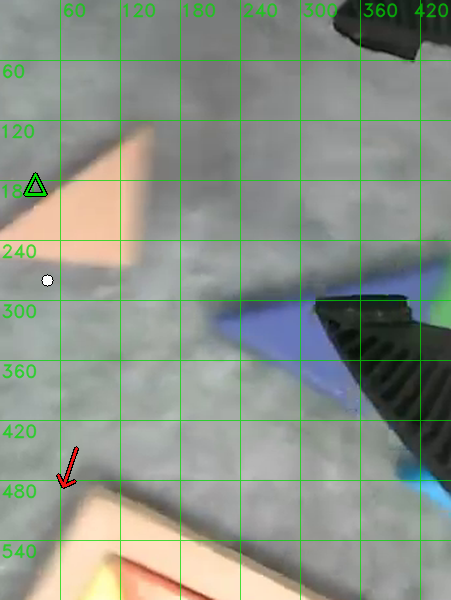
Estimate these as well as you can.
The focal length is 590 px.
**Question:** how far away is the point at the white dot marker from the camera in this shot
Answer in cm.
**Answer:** Close to 14.8 centimeters.

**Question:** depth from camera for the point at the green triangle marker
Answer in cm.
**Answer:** 14.7 centimeters or so.

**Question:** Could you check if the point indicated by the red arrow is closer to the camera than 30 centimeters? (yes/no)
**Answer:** yes

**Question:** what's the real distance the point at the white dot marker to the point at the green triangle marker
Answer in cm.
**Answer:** 2.4 centimeters or so.

